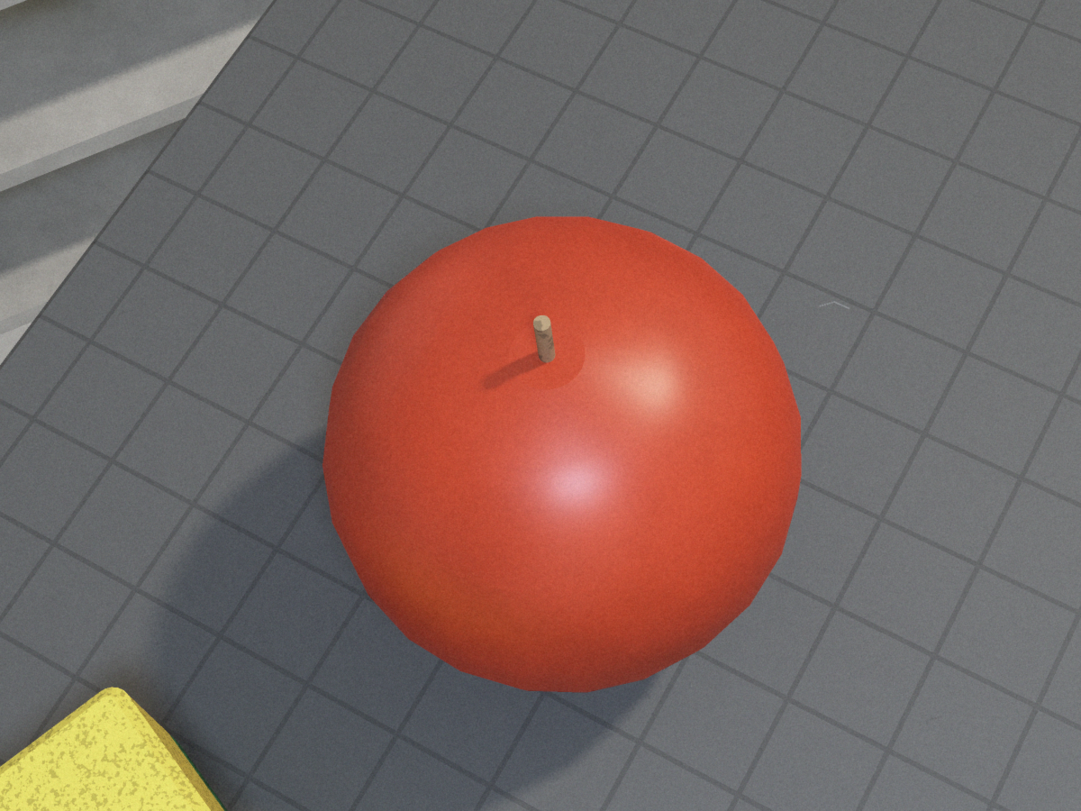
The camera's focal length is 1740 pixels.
Compute the depth of pixel 673,536 in camera coordinates. Measure in inches. 10.1 in
From this vantage point, how far off is pixel 521,431, in inches? 10.0 in
Pixel 995,119 or pixel 431,532: which one is nearer the camera? Pixel 431,532
Between pixel 431,532 and pixel 423,547, what's the distance, in inches? 0.1 in
Depth estimate for pixel 376,352, please. Measure in inches. 10.6 in
